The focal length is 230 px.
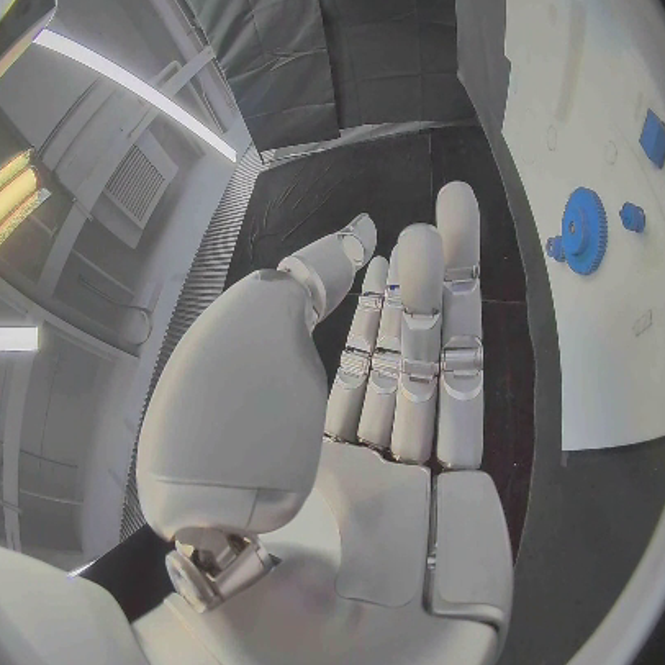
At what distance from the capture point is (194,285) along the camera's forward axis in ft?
3.888

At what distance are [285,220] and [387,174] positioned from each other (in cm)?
55.7

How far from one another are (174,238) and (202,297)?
60.9cm

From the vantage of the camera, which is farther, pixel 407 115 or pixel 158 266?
pixel 158 266

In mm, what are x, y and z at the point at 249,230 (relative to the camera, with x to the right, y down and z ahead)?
(-471, -470, 1162)

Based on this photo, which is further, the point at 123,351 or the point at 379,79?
the point at 123,351

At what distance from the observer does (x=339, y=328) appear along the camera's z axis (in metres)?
0.793

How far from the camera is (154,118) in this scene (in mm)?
1165

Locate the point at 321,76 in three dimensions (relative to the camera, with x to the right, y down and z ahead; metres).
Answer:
(-0.032, -1.059, 0.847)

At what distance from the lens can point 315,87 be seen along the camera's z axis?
902 mm

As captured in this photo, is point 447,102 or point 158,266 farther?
point 158,266

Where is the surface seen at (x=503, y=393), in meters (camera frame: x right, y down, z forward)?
(0.606, 0.181, 0.653)

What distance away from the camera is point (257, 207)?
3.950 feet

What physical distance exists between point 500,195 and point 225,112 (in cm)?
291.9

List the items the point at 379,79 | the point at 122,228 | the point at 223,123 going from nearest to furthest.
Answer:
the point at 379,79
the point at 122,228
the point at 223,123

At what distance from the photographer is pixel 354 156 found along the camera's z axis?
3.568 feet

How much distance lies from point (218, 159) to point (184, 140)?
15.35 inches

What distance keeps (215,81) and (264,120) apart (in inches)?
78.65

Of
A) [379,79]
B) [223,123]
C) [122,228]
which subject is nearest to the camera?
[379,79]

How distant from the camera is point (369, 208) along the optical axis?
942 mm

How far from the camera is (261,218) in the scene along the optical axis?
115.8cm

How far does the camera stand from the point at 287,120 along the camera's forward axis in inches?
42.20

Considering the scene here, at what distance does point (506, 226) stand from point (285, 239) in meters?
1.027
